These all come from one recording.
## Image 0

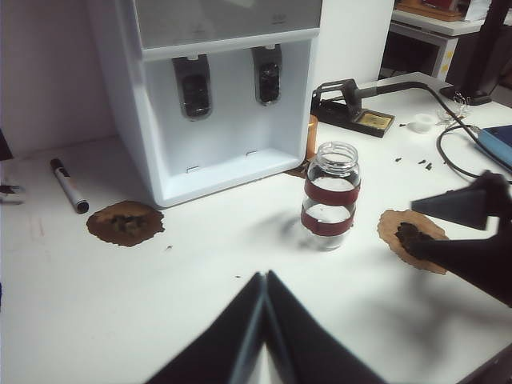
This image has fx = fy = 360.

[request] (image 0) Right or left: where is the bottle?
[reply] right
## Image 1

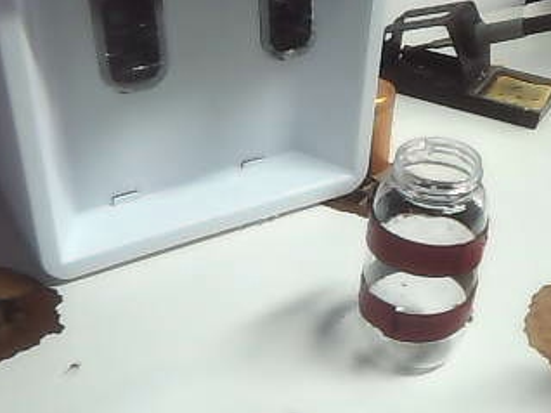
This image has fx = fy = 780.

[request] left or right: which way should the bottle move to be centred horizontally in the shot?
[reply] left
